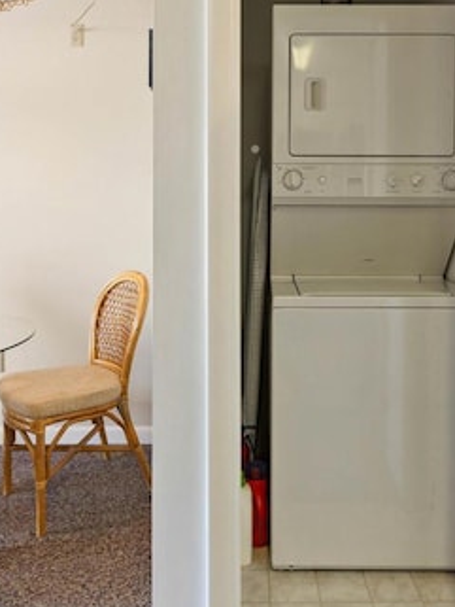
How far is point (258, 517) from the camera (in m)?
2.219
